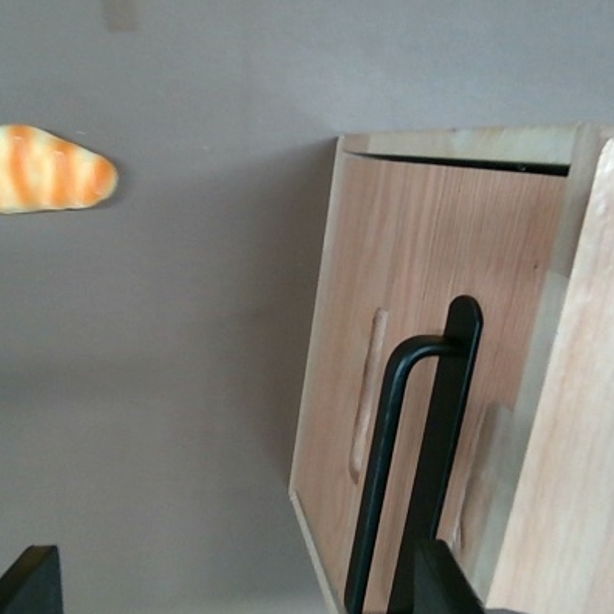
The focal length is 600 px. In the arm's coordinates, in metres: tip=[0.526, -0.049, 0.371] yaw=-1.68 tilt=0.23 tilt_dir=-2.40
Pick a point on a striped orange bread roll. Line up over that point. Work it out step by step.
Striped orange bread roll: at (16, 169)
Where the gripper would land: (186, 261)
Gap right in the picture ≈ -0.117 m
Gap up in the picture ≈ 0.080 m
Picture right, in the arm's axes = (cos(yaw), sin(yaw)) = (cos(-1.68), sin(-1.68)) = (-0.109, -0.994)
Picture up, in the arm's axes = (-sin(yaw), cos(yaw)) = (0.994, -0.109)
Move = gap right × picture right + gap up × picture up = -0.117 × (-0.109, -0.994) + 0.080 × (0.994, -0.109) = (0.092, 0.108) m
Target = tip + move = (0.526, -0.049) + (0.092, 0.108) = (0.618, 0.059) m
Distance to move = √(0.092² + 0.108²) = 0.142 m
Already lined up (within 0.02 m)? 0.142 ≥ 0.02, so no
